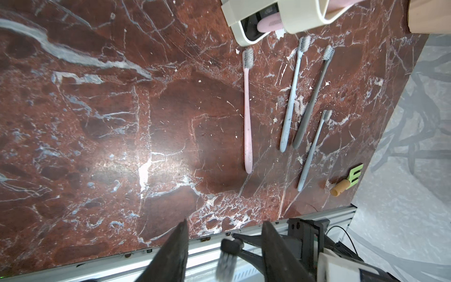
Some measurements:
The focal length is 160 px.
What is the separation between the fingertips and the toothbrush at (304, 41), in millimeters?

276 mm from the fingertips.

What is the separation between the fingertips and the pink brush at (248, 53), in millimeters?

194 mm from the fingertips.

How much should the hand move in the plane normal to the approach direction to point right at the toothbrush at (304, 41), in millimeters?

Move the gripper 125 mm to the right and 105 mm up.

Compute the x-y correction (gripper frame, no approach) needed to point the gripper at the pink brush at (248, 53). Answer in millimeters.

Aligning the claw with the pink brush at (248, 53) in the end effector's frame takes 31 mm to the right and 89 mm up.

